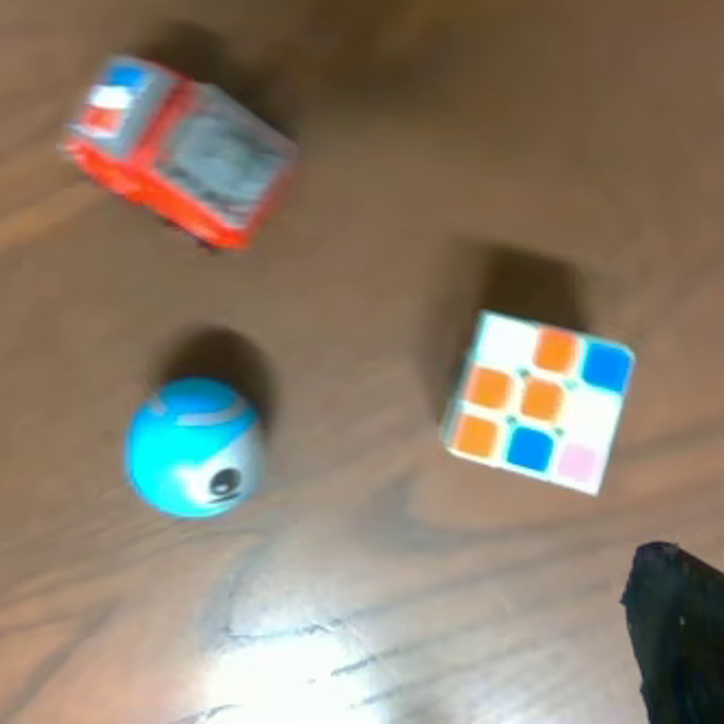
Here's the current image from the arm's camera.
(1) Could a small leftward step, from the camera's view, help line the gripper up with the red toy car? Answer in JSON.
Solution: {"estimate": "yes"}
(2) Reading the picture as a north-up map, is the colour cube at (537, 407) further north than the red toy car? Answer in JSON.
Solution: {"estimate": "no"}
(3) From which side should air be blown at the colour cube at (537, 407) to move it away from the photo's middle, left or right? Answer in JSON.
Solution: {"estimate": "left"}
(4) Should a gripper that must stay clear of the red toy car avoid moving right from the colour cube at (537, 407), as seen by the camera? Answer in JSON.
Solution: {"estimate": "no"}
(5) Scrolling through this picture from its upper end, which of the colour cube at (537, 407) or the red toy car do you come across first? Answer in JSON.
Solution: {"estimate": "the red toy car"}
